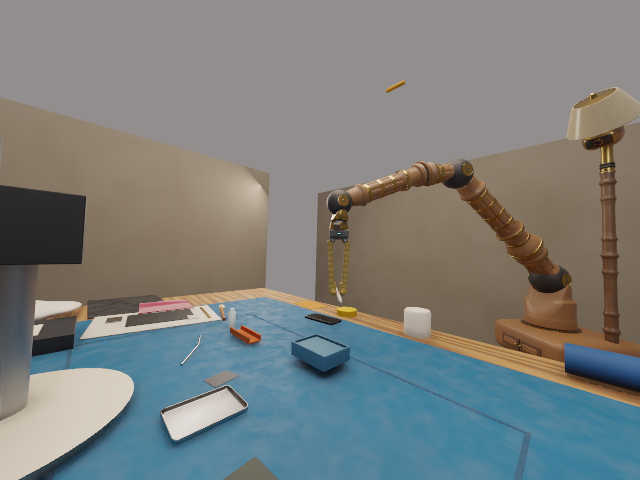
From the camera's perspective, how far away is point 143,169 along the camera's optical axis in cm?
179.1

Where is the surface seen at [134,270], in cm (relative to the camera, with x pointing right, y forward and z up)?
(-135.3, 174.6, -22.2)

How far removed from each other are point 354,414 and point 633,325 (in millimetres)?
2001

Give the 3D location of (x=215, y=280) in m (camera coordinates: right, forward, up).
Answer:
(-0.937, 2.147, -0.363)

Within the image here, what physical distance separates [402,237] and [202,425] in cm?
231.1

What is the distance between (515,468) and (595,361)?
0.486 meters

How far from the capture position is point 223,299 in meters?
1.487

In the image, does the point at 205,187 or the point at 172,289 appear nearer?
the point at 172,289

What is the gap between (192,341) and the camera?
0.792m

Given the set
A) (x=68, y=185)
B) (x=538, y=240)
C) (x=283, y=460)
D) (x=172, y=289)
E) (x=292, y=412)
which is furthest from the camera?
(x=172, y=289)

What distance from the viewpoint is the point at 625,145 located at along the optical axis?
1.449 meters

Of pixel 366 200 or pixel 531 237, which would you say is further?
pixel 531 237

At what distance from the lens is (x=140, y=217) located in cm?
177.4

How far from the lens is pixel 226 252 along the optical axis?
7.281 feet

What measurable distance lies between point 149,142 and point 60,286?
1.128 m

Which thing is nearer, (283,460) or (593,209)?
(283,460)

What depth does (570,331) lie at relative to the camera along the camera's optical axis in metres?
1.053

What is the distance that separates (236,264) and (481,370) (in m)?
2.054

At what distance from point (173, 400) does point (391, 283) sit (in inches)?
89.85

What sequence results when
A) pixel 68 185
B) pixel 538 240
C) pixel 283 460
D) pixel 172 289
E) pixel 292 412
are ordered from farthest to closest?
pixel 172 289 > pixel 68 185 > pixel 538 240 > pixel 292 412 > pixel 283 460

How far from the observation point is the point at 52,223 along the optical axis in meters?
0.360

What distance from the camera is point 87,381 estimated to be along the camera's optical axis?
483 millimetres

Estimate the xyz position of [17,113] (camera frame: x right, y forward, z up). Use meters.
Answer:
(-1.746, 1.381, 0.730)
